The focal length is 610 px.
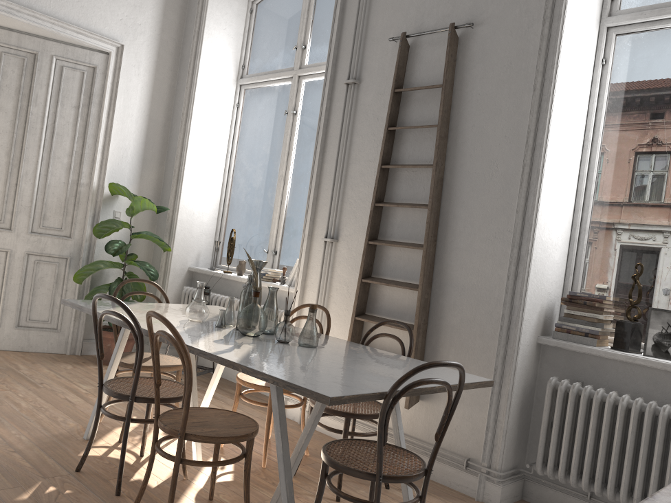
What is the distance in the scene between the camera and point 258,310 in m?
3.09

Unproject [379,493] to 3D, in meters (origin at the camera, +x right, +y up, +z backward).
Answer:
(0.16, -0.91, -2.29)

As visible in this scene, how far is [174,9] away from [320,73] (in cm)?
180

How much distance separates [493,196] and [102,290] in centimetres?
371

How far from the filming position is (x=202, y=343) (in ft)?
8.92

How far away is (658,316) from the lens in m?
3.22

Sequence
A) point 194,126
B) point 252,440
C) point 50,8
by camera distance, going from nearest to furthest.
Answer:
point 252,440, point 50,8, point 194,126

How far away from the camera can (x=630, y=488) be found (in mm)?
3046

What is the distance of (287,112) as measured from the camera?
5681 millimetres

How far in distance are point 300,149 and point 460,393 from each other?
11.6ft

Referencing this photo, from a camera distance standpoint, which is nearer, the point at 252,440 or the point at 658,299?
the point at 252,440

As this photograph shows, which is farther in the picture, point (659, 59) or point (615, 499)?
point (659, 59)

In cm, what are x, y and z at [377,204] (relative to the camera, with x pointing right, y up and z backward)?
(28, 31, -404)

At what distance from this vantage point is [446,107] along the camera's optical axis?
12.5 ft

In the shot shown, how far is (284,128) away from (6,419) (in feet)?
10.9

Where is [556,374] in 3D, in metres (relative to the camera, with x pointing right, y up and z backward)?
(1.27, -0.71, -3.49)

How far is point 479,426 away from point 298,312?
164 cm

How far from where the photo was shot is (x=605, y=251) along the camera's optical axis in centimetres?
360

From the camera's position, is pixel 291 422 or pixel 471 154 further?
pixel 291 422

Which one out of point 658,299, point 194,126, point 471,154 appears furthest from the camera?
point 194,126

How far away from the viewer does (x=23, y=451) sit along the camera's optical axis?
3.21 m

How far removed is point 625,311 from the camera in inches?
137

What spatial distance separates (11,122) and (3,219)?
86cm
